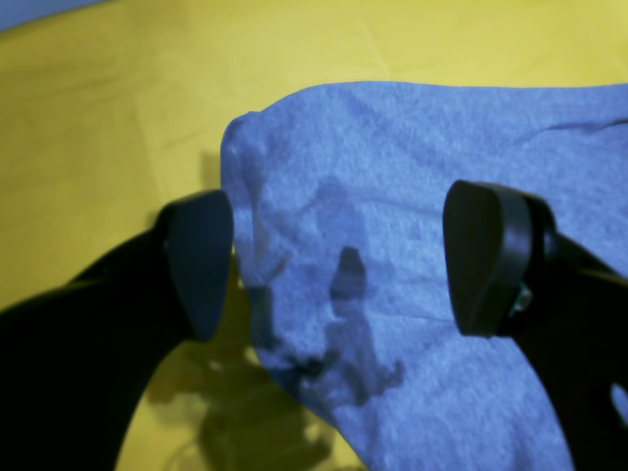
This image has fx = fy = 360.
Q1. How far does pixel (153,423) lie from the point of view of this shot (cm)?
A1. 27 centimeters.

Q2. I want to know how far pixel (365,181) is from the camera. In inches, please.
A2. 11 inches.

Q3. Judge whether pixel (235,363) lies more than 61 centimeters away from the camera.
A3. No.

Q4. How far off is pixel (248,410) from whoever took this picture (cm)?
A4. 26 centimeters.

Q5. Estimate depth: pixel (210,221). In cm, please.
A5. 10 centimeters.

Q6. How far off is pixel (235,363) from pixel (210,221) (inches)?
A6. 8 inches.

